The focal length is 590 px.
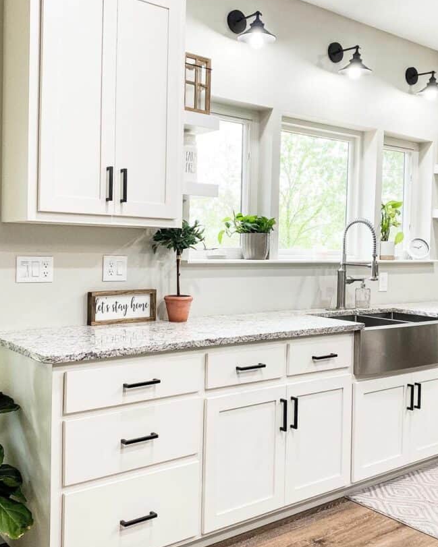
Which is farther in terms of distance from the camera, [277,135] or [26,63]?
[277,135]

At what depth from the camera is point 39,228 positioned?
2448 mm

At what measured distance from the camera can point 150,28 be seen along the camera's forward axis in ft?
7.77

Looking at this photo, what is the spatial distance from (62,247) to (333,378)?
4.40ft

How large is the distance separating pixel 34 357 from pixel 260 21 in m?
2.04

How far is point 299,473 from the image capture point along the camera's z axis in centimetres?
262

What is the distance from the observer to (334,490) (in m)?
2.80

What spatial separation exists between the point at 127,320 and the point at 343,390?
1.05 meters

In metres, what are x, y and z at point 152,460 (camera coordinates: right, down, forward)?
(-0.24, 0.67, 2.15)

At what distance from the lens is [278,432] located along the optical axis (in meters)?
2.52

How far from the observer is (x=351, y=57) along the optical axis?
3560 millimetres

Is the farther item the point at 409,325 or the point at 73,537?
the point at 409,325

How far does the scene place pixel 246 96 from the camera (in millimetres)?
3146

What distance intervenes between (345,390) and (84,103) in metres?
1.72

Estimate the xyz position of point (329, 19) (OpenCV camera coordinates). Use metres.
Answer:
(0.66, -1.52, 3.51)

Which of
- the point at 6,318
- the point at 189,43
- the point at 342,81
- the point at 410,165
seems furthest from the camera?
the point at 410,165

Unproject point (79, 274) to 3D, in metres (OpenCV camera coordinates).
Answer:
(-0.61, 0.00, 2.57)

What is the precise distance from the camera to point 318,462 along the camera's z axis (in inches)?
106

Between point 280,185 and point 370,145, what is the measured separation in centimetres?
78

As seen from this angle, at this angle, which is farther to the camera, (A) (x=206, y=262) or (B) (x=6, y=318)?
(A) (x=206, y=262)

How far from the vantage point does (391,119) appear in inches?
154

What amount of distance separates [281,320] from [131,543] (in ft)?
4.02

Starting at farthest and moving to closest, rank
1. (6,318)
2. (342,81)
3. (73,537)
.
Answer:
(342,81) > (6,318) > (73,537)
